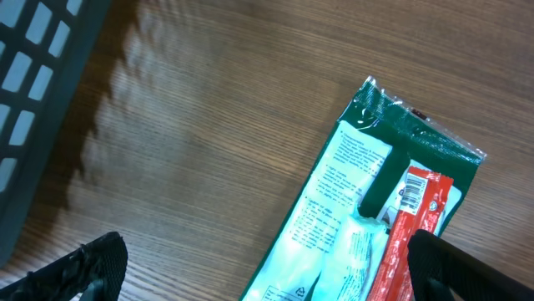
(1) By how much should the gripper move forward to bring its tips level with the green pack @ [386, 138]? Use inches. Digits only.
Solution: 6.3
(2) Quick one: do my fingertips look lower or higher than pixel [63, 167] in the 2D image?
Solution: lower
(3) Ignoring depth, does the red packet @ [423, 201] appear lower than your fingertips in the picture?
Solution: no
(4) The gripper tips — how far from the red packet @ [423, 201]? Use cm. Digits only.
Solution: 19.4
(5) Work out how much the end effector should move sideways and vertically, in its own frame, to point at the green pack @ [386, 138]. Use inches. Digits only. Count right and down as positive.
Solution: (4.4, 1.1)
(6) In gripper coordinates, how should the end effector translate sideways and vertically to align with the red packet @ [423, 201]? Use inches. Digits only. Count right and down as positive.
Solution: (5.3, 2.7)
